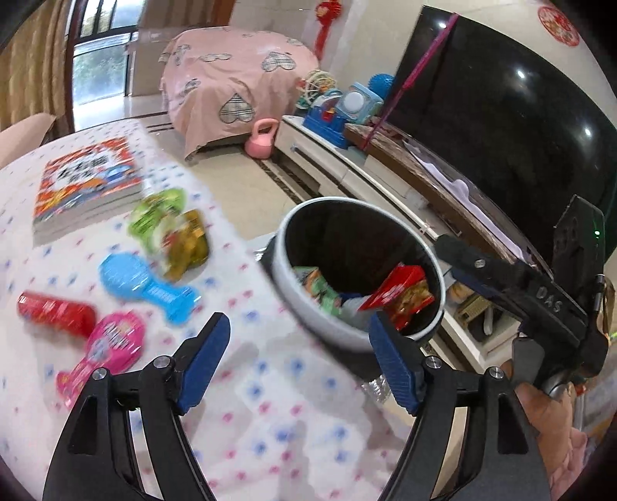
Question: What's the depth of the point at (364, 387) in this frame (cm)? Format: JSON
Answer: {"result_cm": 17.8}

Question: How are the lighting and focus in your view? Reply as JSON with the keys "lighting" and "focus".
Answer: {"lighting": "bright indoor light", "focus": "mostly sharp, with slight softness in places"}

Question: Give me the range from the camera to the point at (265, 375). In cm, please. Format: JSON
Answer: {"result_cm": 16.4}

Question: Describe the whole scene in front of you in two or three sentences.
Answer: I am looking down at a table covered in a white cloth with pink and blue dots, where a book-like item, a green and gold wrapper, a red cylinder, and blue and pink objects are lying. Next to the table is a round bin with a black inside and some packets in it. Behind it are a long low cabinet with toys, a large dark screen, and something draped in a pink cover with heart shapes.

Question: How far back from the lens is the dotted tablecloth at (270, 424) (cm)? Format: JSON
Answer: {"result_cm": 13.9}

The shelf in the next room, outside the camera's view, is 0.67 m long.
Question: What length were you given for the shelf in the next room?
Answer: 0.67 m

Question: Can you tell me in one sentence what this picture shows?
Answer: My gripper is open over a table with a white dotted cloth and several small items on it, with a bin holding wrappers beside the table in a home living space.

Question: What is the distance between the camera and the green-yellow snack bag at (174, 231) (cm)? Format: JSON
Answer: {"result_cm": 19.1}

